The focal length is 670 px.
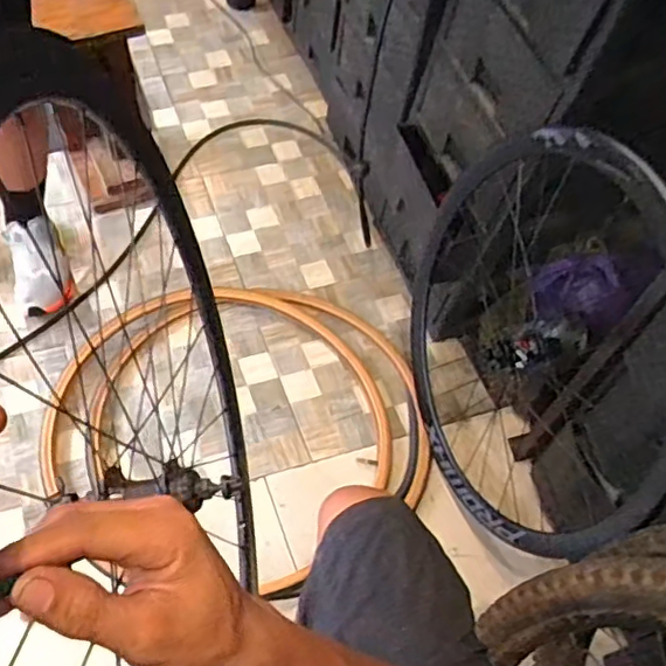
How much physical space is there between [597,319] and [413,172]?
0.452 meters

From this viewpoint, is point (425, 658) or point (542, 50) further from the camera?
point (542, 50)

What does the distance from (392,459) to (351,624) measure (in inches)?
25.67

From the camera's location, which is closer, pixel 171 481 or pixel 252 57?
pixel 171 481

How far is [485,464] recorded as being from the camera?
48.97 inches

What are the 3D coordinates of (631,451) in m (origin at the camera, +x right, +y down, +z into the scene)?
(0.417, 0.172, 0.968)

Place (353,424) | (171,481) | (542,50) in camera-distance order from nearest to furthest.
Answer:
(171,481), (542,50), (353,424)

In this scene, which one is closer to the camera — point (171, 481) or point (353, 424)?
point (171, 481)

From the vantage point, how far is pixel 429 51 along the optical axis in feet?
4.279

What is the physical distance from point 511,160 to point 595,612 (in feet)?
2.158

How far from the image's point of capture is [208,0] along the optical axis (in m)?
2.055

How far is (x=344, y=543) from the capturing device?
2.187ft

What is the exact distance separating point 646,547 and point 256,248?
1040 millimetres

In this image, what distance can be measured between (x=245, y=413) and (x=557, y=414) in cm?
56.5

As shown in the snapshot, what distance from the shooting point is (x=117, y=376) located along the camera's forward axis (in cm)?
126.1

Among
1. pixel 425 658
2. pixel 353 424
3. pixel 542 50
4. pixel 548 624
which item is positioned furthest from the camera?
pixel 353 424

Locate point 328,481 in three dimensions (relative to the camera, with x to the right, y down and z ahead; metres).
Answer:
(-0.009, 0.281, 1.227)

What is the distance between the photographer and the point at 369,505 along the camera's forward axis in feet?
2.297

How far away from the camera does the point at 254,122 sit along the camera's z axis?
5.931 feet

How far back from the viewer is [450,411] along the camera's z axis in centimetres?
136.9

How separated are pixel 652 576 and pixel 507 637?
0.724 ft

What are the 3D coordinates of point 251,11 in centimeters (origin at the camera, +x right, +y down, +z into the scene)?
(-24.8, -92.6, 210.2)

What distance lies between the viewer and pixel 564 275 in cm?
119.2
